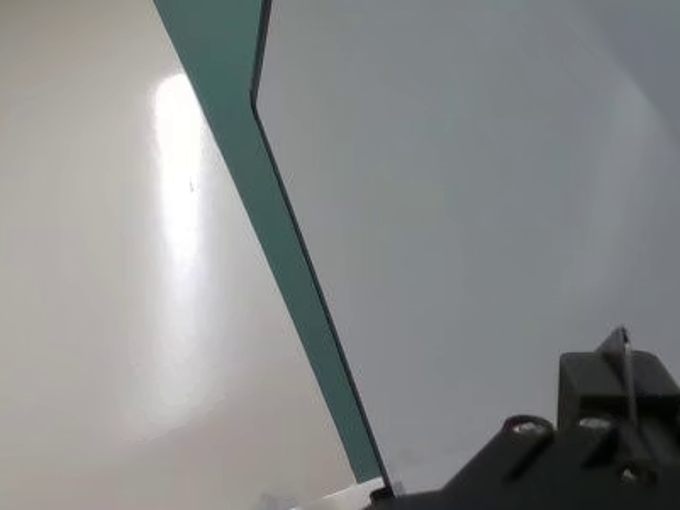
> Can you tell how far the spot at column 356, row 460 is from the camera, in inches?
60.7 in, roughly.
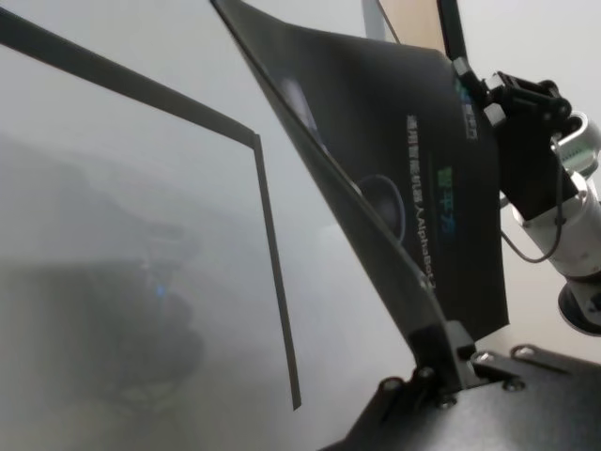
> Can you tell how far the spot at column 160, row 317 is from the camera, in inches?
11.4 in, roughly.
